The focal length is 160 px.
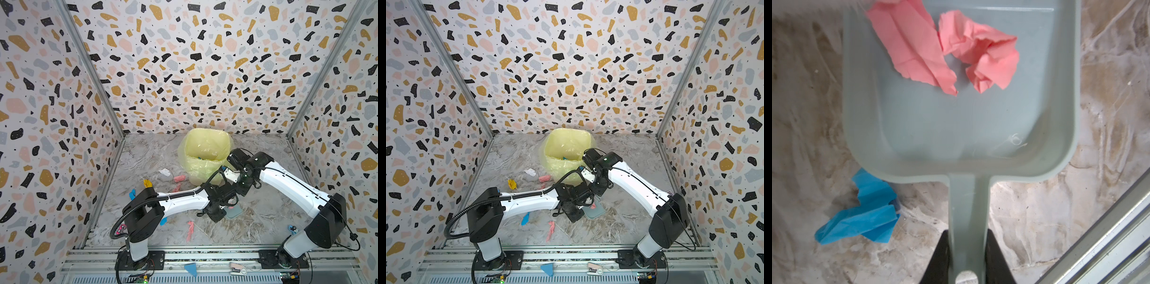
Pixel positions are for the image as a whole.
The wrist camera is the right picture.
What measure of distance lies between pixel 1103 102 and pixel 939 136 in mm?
123

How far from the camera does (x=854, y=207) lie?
0.135m

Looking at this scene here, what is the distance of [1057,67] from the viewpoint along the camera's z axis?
10.3 cm

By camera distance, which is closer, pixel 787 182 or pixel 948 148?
pixel 948 148

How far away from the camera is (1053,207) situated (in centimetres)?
13.7

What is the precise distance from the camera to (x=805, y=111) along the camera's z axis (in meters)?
0.118

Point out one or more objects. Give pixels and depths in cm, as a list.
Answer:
- grey-blue dustpan [962, 127]: 10.7 cm
- blue scrap [864, 216]: 11.9 cm

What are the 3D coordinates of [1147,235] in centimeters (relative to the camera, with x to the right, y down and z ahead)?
(18.1, 8.4, 14.5)

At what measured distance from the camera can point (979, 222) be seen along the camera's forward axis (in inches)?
3.11

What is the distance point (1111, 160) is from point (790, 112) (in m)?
0.249

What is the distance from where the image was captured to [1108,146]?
0.125 meters

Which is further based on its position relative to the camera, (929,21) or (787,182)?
(787,182)

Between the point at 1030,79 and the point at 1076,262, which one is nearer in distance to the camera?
the point at 1030,79

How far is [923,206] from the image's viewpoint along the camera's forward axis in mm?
135

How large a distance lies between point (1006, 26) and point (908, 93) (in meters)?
0.075

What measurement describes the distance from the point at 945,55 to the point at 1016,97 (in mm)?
52

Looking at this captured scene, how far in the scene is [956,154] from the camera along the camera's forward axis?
105 millimetres

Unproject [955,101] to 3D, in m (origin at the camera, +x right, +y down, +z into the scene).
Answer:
(-0.004, -0.024, 0.107)
